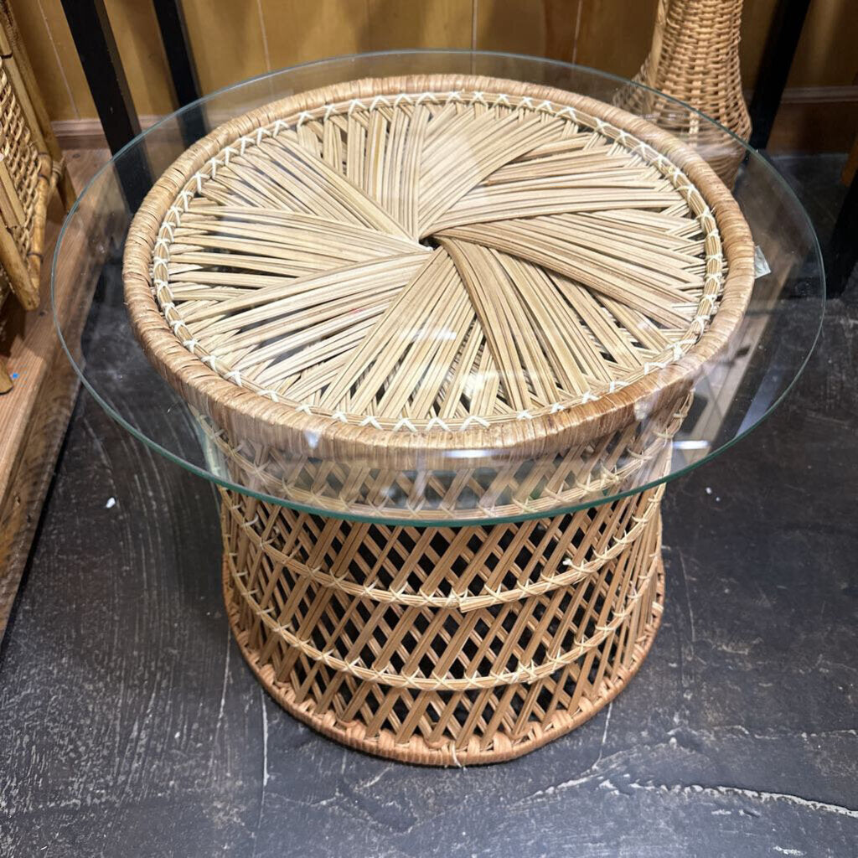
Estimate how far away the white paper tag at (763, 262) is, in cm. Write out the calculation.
Edges: (759, 245), (760, 278)
Real size ~ 3.1 cm
Size in the image = sqrt((760 - 759)**2 + (278 - 245)**2) = 33 px
Focal length ~ 910 px
Depth = focal length * real size / size in the image = 910 * 3.1 / 33 = 85.5 cm
